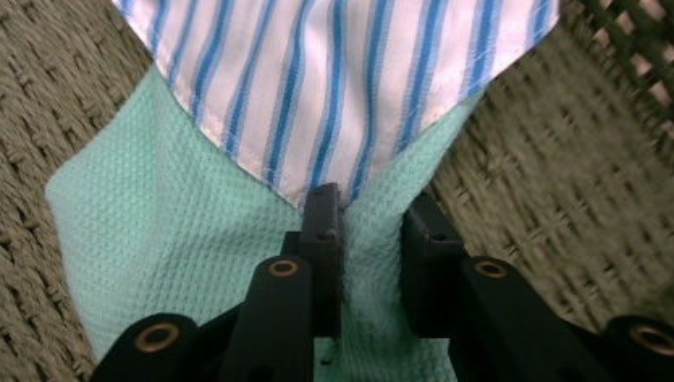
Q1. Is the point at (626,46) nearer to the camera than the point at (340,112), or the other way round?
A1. the point at (340,112)

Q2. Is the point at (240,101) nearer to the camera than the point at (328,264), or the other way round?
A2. the point at (328,264)

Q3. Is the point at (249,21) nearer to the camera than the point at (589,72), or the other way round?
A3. the point at (249,21)

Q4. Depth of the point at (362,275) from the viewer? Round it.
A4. 4 in

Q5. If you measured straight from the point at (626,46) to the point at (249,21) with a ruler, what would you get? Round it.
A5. 5 in

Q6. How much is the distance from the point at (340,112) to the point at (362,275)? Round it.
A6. 2 in

